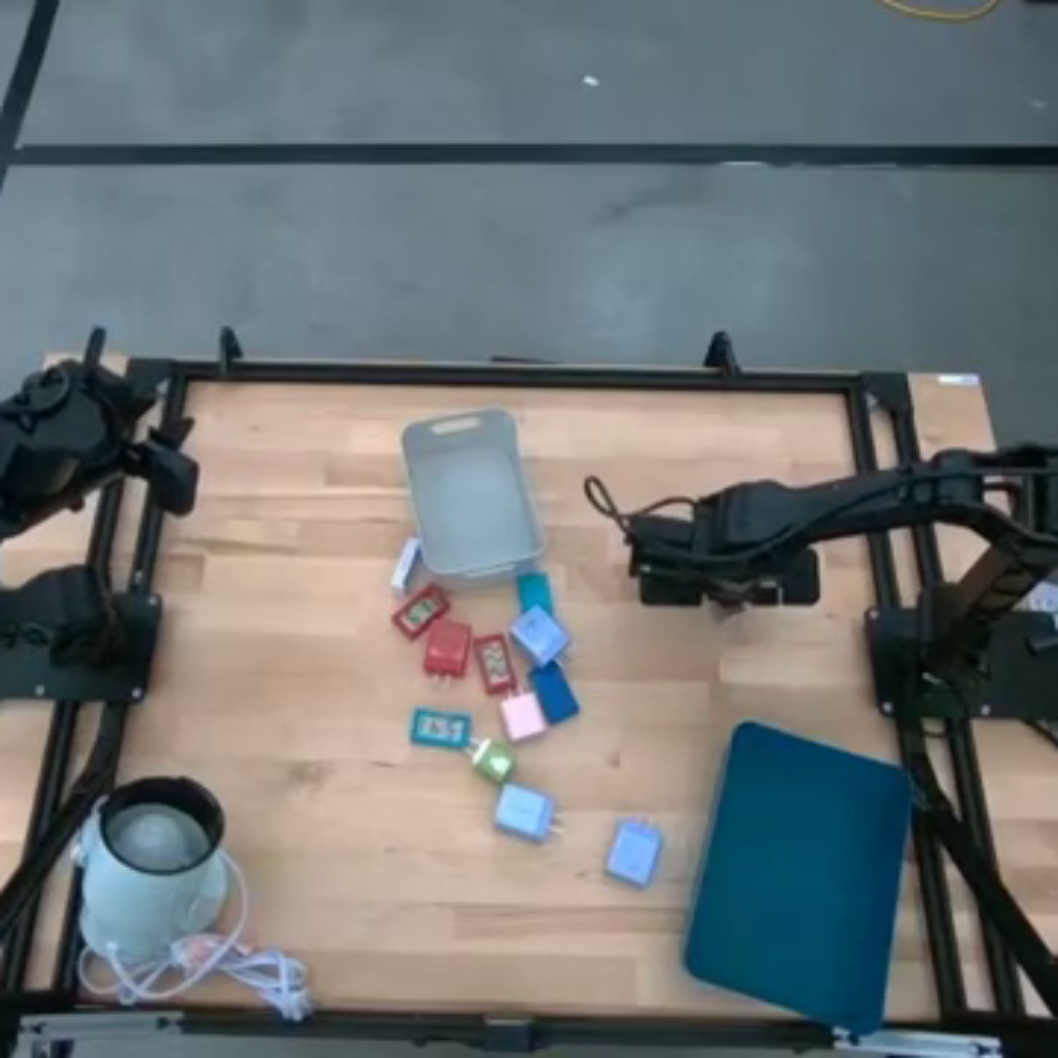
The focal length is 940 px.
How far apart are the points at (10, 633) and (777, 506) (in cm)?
72.2
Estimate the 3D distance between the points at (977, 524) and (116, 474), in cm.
69.5
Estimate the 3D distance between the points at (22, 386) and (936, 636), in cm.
86.9
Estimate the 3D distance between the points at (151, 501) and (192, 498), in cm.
3.8
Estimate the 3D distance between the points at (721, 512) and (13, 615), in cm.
67.2
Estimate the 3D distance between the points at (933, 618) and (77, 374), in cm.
80.3
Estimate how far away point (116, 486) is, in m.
0.814
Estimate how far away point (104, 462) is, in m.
0.778
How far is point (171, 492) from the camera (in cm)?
78.9
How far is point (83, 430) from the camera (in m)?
0.683
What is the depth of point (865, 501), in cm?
75.0
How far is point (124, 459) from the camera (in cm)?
79.9
